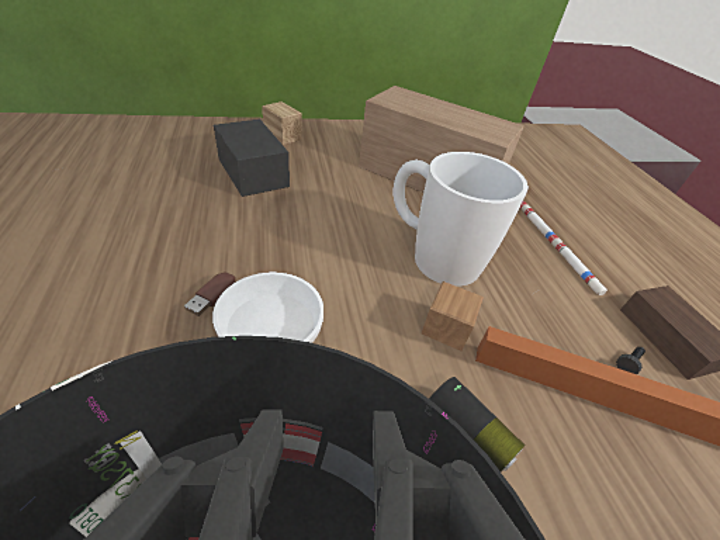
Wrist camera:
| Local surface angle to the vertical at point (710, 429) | 0 degrees |
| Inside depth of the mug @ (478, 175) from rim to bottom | 8.1 centimeters |
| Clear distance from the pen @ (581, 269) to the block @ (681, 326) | 1.6 centimeters |
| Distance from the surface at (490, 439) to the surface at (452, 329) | 7.6 centimeters |
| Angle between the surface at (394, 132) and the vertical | 0 degrees |
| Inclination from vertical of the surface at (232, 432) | 5 degrees |
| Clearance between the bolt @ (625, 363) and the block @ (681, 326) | 2.2 centimeters |
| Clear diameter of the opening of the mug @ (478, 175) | 6.4 centimeters |
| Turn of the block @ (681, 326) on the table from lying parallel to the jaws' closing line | 73 degrees |
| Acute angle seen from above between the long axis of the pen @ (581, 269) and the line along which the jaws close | 76 degrees |
